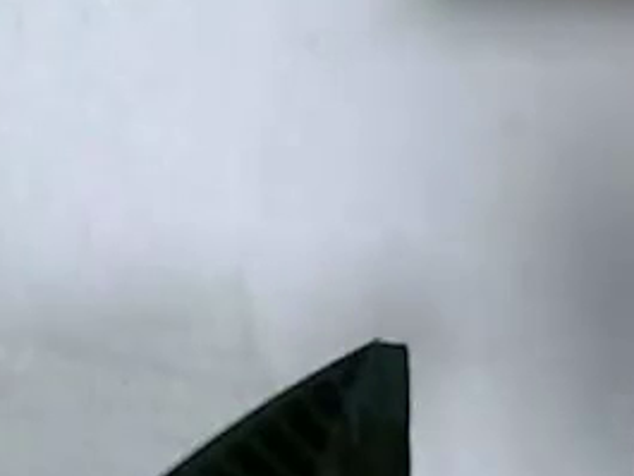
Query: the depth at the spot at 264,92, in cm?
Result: 18.9
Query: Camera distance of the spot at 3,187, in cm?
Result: 19.0
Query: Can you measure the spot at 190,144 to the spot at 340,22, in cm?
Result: 3.4
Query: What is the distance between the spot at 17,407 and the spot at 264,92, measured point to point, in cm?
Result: 6.5
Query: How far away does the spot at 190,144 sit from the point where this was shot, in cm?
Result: 18.8
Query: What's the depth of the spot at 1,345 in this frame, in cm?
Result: 18.2
